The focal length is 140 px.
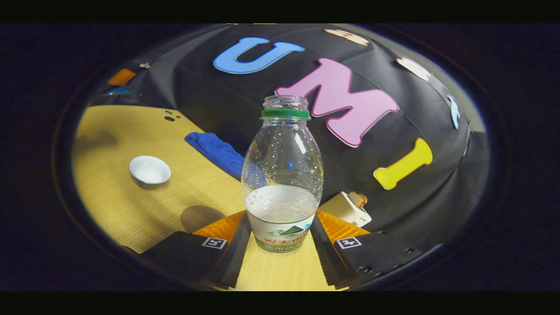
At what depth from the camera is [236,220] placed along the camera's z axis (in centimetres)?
12.4

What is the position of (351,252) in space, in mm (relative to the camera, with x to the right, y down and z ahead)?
(45, 55, 63)

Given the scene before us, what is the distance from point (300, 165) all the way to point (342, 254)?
0.071 meters

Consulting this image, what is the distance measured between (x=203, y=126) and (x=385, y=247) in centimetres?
82.8

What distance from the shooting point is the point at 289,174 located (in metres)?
0.093

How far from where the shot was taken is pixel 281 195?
0.318 ft

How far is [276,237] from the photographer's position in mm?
113

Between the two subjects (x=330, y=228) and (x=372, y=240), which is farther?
(x=330, y=228)

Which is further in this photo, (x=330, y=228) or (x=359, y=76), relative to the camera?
(x=359, y=76)

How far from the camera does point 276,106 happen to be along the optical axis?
3.50 inches

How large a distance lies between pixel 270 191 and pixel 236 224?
5.3 centimetres

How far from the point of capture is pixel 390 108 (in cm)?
42.8

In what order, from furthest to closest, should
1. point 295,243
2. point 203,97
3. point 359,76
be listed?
point 203,97, point 359,76, point 295,243

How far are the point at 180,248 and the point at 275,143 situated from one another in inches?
3.95

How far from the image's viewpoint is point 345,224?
0.107 m

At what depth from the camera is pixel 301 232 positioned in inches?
4.59

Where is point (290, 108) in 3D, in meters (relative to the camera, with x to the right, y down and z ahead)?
(0.009, -0.048, 0.088)
